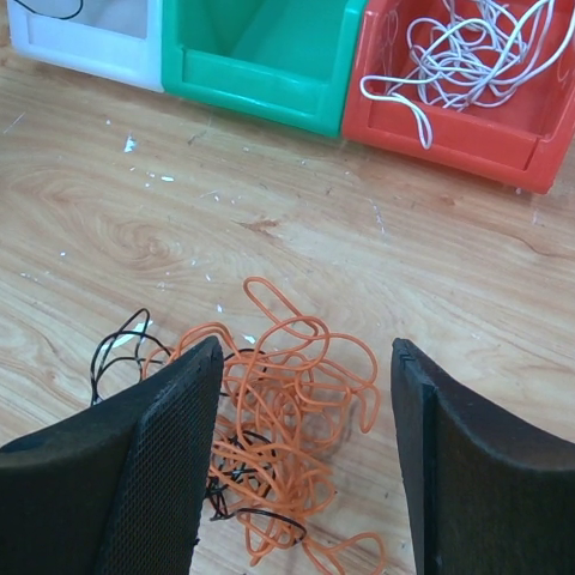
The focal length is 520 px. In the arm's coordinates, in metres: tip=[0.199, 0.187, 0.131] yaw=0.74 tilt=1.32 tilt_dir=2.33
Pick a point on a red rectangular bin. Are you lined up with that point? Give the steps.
Red rectangular bin: pixel (503, 143)
Spot straight below the gripper: (336, 429)
Gap right in the image ~ 0.092 m
Gap up in the image ~ 0.139 m
Image right, in the arm's axes = (cos(yaw), sin(yaw)) = (cos(0.74), sin(0.74)) = (0.738, 0.674)
Image up, in the arm's axes = (-sin(yaw), cos(yaw)) = (-0.674, 0.738)
Move = gap right * image right + gap up * image up = 0.092 * (0.738, 0.674) + 0.139 * (-0.674, 0.738) = (-0.026, 0.165) m
Goal = tip + move = (0.199, 0.187) + (-0.026, 0.165) = (0.173, 0.352) m
Distance to move = sqrt((-0.026)**2 + 0.165**2) = 0.167 m
Lined up (within 0.02 m)? 0.167 >= 0.02, so no
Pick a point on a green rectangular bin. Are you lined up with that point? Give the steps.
Green rectangular bin: pixel (296, 38)
Spot straight below the gripper: (336, 429)
Gap right in the image ~ -0.027 m
Gap up in the image ~ 0.274 m
Image right, in the arm's axes = (cos(yaw), sin(yaw)) = (cos(0.74), sin(0.74)) = (0.738, 0.674)
Image up, in the arm's axes = (-sin(yaw), cos(yaw)) = (-0.674, 0.738)
Move = gap right * image right + gap up * image up = -0.027 * (0.738, 0.674) + 0.274 * (-0.674, 0.738) = (-0.205, 0.184) m
Goal = tip + move = (0.199, 0.187) + (-0.205, 0.184) = (-0.006, 0.371) m
Distance to move = sqrt((-0.205)**2 + 0.184**2) = 0.275 m
Lined up (within 0.02 m)? 0.275 >= 0.02, so no
